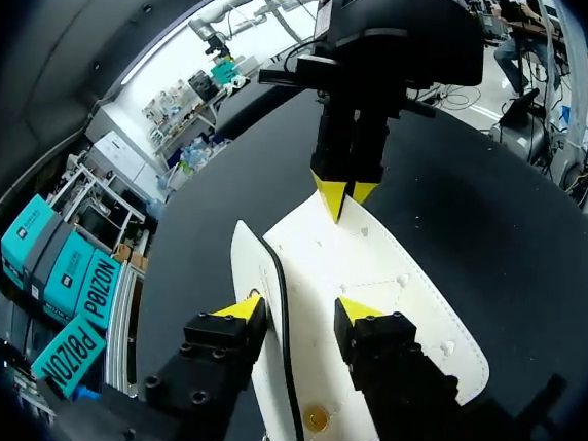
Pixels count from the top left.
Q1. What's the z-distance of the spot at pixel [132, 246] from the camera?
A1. 3.007 m

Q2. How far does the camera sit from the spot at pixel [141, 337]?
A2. 0.323 m

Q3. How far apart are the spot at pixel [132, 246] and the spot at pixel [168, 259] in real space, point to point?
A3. 3.639 m

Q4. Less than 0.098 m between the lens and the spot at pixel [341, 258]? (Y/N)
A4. N

